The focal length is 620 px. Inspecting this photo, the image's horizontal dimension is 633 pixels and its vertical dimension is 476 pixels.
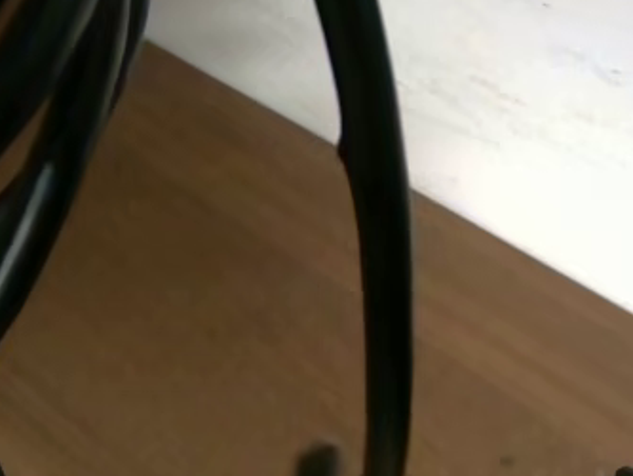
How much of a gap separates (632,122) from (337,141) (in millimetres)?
311

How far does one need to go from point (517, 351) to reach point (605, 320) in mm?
94

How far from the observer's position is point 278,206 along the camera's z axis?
62.7 centimetres

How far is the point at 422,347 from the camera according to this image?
1.732ft

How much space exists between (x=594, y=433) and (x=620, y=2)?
1.052 feet

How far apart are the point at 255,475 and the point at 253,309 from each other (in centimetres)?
14.8

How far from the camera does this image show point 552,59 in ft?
1.575

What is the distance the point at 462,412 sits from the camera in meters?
0.491

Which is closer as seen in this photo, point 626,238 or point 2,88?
point 2,88

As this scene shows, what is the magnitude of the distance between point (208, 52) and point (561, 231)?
45.3 cm

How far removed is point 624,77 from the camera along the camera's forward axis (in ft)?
1.485

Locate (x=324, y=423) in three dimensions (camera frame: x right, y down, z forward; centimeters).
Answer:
(0.6, 14.6, 47.8)

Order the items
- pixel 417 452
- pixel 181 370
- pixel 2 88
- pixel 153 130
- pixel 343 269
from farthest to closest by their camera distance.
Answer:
1. pixel 153 130
2. pixel 343 269
3. pixel 181 370
4. pixel 417 452
5. pixel 2 88

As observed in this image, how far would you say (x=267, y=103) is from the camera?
732 mm

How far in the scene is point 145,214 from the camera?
2.000ft

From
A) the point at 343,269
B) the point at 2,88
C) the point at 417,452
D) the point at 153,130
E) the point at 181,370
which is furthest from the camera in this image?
the point at 153,130

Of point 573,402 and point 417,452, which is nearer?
point 417,452

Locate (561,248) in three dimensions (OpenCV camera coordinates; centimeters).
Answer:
(22.9, 1.0, 57.7)

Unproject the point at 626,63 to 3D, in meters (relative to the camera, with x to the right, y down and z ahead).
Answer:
(0.221, -0.124, 0.447)

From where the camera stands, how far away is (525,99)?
51.4 centimetres

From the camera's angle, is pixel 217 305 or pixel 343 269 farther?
pixel 343 269

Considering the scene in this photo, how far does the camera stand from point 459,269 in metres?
0.588

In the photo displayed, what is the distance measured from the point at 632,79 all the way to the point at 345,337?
0.974 ft
